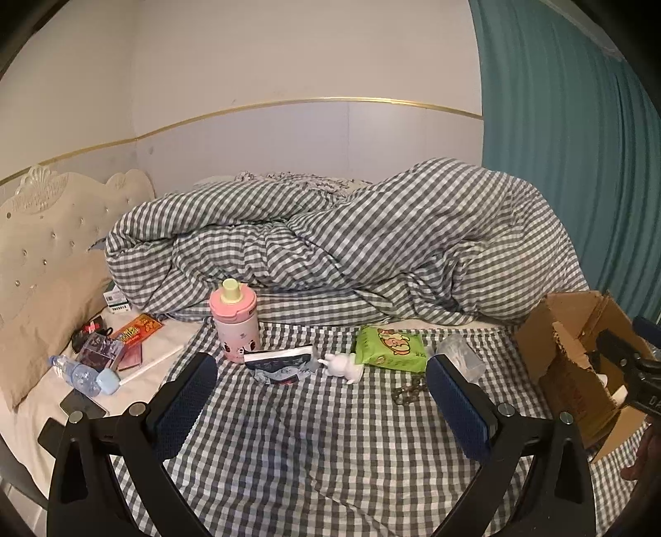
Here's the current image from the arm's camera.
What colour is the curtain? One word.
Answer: Teal
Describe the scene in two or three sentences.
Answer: A bed with a tufted cream headboard is covered in black-and-white checked bedding, with a rumpled duvet pushed toward the wall. Small items such as a pink drinks bottle, a green snack packet, a white figurine and a clear water bottle lie on it, and an open cardboard box sits at the right. Two dark gripper arms reach in from the bottom of the view.
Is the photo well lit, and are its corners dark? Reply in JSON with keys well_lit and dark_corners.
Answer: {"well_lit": true, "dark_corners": true}
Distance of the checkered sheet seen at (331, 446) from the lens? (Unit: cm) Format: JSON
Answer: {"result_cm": 30.5}
